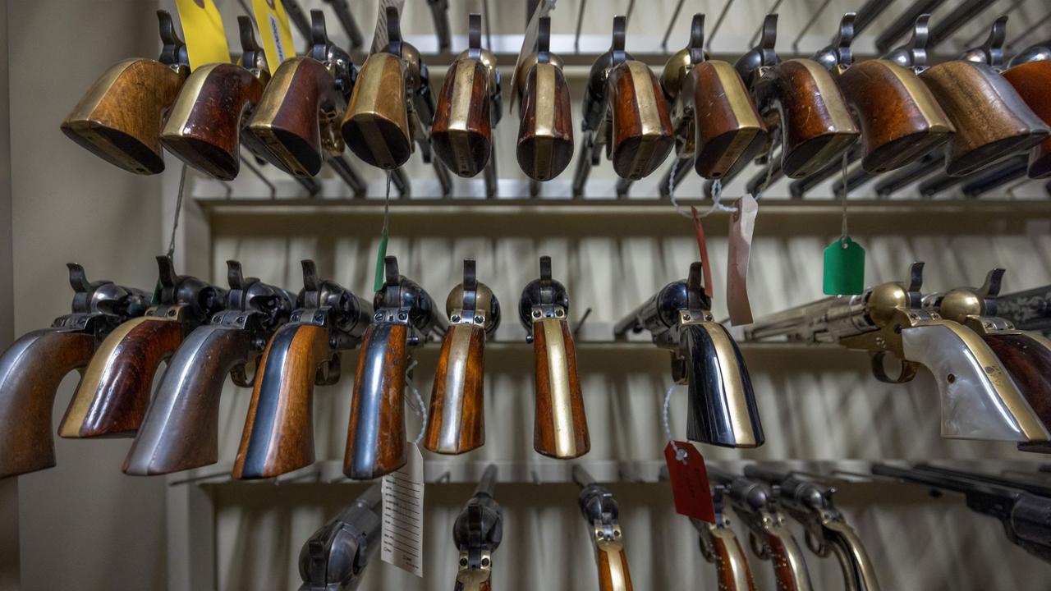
1. The dark walnut grip at <282, 404>: how wide in centimetres?
3.7
2. Can you tell whether the wooden pistol grip at <378, 405> is broader than 2 centimeters?
yep
3. What depth would a depth sensor at the camera report for the red tag at <703, 253> in centimetres?
41.5
4. Can you tell me whether the wooden pistol grip at <378, 405> or the cardboard tag at <405, 515> is closer to the camera?
wooden pistol grip
5. Set the gripper width for the cardboard tag at <405, 515>: how wide is it in centimetres?
2.8
6. larger object among the red tag at <703, 253> and the wooden pistol grip at <378, 405>?
wooden pistol grip
7. how long is the cardboard tag at <405, 515> actually, not in the image
Answer in centimetres.
9.0
